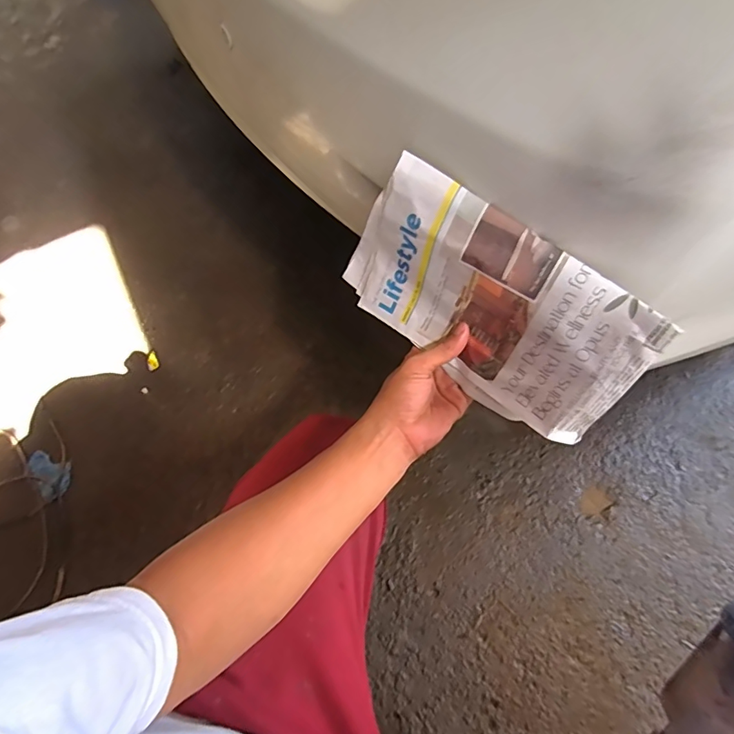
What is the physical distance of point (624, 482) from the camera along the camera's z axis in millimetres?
898

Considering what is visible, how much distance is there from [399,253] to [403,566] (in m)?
0.59

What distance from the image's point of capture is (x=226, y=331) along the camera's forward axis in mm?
1058

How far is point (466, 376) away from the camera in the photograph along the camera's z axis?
487 millimetres

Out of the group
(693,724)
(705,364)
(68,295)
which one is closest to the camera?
(693,724)

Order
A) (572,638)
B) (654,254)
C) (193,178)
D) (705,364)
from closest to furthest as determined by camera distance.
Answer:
(654,254) → (572,638) → (705,364) → (193,178)

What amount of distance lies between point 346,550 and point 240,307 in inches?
27.10

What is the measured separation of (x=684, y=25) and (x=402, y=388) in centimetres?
31.9

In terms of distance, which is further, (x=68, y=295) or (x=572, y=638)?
(x=68, y=295)

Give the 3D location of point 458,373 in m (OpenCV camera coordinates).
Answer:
(0.092, 0.006, 0.491)

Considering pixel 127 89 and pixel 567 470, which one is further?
pixel 127 89

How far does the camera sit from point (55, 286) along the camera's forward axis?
111.2 cm

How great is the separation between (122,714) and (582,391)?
403 millimetres

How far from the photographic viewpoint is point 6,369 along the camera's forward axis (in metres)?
1.02

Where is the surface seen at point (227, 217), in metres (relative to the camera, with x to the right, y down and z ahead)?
(-0.343, -0.367, 1.195)

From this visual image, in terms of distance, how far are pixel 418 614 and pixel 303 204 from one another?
3.012 ft

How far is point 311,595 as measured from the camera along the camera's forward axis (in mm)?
504

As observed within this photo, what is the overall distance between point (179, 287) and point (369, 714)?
3.039 ft

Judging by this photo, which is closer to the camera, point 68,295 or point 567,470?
point 567,470

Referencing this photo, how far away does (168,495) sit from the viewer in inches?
36.13

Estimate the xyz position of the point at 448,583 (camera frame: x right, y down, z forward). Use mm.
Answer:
(139, 370, 831)

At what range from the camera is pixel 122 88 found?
4.662 ft

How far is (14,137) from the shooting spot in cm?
128.3
